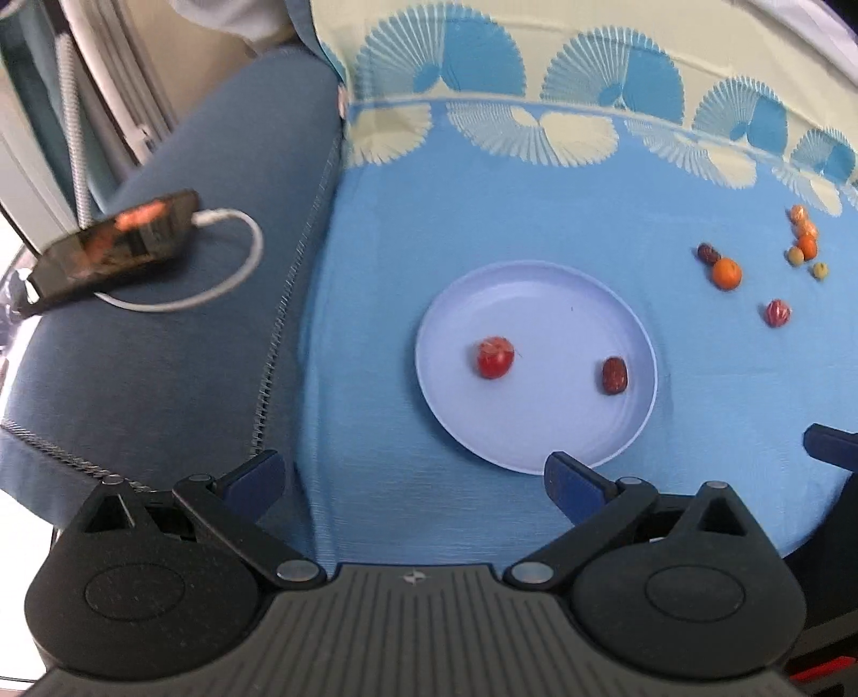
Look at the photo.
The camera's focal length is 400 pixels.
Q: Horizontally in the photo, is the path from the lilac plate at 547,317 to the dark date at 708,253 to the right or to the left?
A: right
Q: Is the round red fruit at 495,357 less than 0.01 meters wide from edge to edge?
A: no
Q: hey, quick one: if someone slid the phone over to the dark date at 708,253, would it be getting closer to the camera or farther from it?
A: farther
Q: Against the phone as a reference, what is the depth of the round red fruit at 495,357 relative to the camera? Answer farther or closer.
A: farther
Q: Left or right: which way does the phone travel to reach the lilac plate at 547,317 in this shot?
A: right
